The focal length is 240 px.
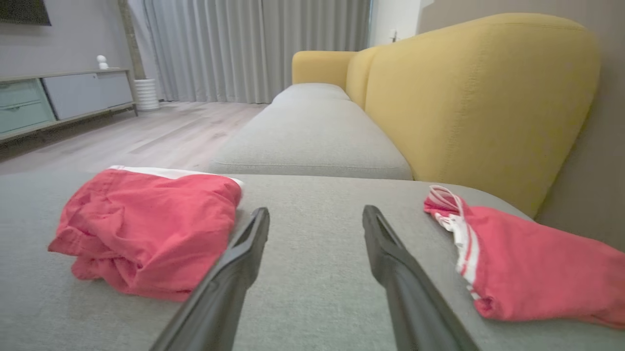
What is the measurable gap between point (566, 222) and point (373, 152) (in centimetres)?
48.7

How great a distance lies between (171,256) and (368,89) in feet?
4.902

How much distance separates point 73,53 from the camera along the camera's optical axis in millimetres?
2148

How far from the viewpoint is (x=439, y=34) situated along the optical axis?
0.634m

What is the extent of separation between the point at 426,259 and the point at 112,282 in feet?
0.987

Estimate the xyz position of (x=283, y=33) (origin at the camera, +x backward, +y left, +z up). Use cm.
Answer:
(-319.9, 39.4, 218.3)

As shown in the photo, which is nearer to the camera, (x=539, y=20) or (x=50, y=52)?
(x=539, y=20)

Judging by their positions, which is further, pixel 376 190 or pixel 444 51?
pixel 444 51

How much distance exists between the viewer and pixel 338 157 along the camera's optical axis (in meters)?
0.627

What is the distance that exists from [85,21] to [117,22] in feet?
1.463

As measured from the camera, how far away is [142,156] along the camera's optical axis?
1585 millimetres

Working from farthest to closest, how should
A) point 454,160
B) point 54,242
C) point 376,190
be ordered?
point 454,160
point 376,190
point 54,242

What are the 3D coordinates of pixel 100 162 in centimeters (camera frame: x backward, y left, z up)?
(-148.0, 134.7, 20.7)

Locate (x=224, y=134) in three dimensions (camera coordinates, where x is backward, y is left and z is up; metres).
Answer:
(-2.079, 0.766, 0.525)

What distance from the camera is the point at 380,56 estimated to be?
124.5 cm

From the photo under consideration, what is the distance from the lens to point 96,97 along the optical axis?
2.145 meters

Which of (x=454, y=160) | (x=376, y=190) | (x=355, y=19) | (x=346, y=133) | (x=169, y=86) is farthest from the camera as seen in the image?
(x=169, y=86)

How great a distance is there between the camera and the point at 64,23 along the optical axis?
2.029 m

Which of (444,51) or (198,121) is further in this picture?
(198,121)

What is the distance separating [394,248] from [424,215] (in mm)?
283

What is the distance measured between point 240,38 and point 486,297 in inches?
154.15

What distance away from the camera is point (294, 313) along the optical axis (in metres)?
0.199

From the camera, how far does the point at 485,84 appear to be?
1.561ft
